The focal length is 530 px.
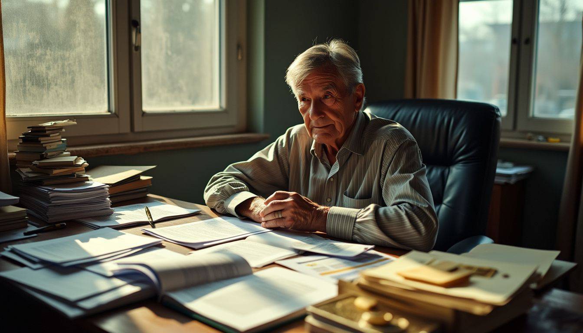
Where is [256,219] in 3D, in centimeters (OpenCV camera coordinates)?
(-11, 16, 164)

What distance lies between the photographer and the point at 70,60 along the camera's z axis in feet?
7.31

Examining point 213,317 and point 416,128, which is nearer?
point 213,317

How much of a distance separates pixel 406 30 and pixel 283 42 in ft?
3.05

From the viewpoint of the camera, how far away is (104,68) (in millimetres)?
2350

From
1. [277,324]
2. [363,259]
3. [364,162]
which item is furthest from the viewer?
[364,162]

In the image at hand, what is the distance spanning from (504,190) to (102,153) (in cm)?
203

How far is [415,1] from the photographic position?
10.9 feet

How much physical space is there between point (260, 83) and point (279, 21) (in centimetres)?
39

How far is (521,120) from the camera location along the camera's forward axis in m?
3.18

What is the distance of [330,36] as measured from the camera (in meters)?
3.46

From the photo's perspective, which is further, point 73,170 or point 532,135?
point 532,135

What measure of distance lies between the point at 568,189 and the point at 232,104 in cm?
185

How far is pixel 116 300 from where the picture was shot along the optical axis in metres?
0.97

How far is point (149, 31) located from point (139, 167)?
800 mm

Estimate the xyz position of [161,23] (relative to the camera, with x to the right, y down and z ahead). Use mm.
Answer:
(-629, -692, 2562)

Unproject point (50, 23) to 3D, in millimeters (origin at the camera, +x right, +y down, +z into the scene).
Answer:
(-971, -578, 2141)

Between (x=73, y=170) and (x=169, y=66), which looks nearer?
(x=73, y=170)

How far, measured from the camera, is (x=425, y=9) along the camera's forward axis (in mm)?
3279

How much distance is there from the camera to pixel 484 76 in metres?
3.31

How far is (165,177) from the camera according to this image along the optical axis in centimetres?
251

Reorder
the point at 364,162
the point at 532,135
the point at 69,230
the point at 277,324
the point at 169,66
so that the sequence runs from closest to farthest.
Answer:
1. the point at 277,324
2. the point at 69,230
3. the point at 364,162
4. the point at 169,66
5. the point at 532,135

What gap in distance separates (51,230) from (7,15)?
3.24 ft
